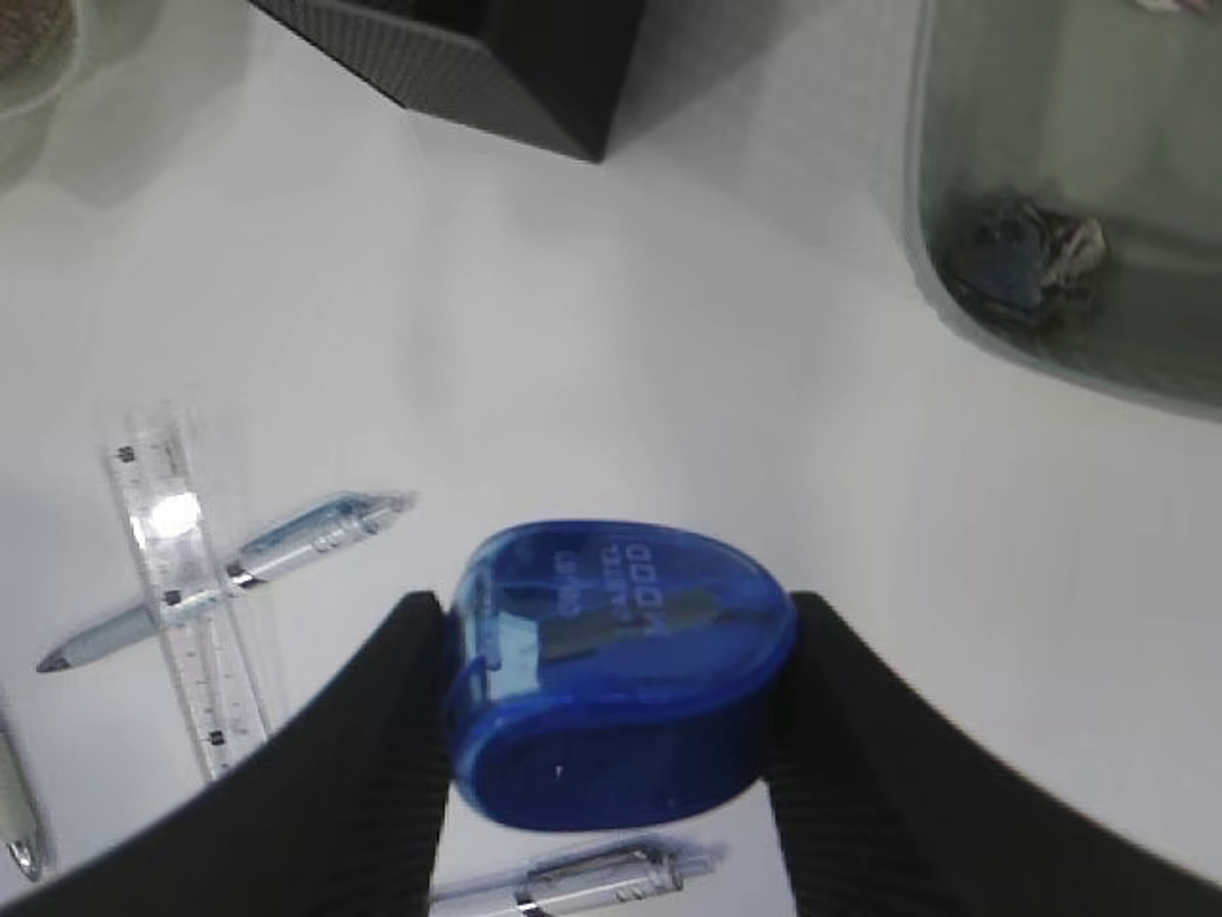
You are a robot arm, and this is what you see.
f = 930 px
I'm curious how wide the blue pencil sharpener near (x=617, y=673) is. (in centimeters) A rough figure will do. 3 centimeters
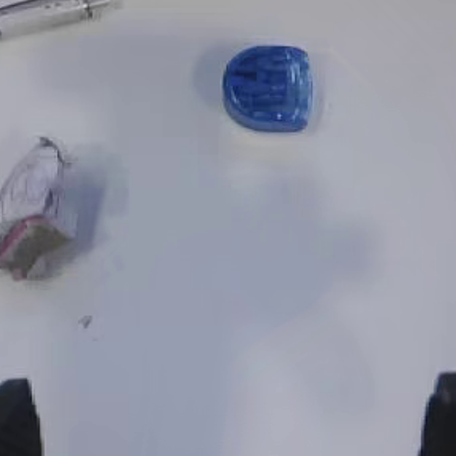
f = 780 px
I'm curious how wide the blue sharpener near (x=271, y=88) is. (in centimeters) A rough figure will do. 4 centimeters
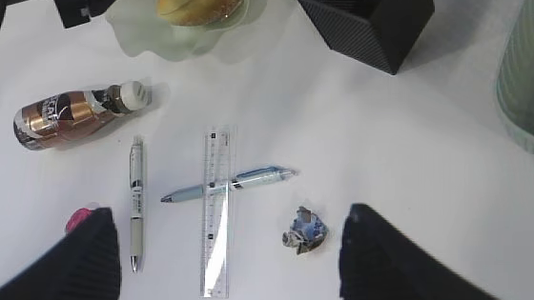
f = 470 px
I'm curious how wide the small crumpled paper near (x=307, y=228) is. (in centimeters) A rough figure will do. 3 centimeters
